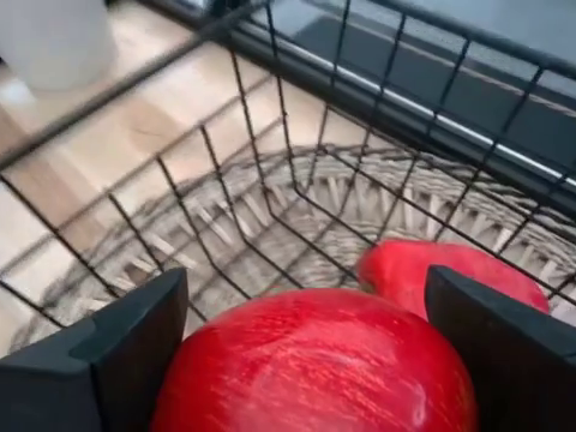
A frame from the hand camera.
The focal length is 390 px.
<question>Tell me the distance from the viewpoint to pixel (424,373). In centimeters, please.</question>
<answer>About 7 centimeters</answer>
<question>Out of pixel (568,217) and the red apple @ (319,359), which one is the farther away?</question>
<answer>Pixel (568,217)</answer>
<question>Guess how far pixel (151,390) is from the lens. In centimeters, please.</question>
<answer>About 8 centimeters</answer>
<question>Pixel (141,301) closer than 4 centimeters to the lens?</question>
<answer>No</answer>
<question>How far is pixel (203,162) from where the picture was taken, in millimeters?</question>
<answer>About 299 millimeters</answer>
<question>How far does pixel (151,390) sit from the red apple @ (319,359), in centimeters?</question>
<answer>About 4 centimeters</answer>
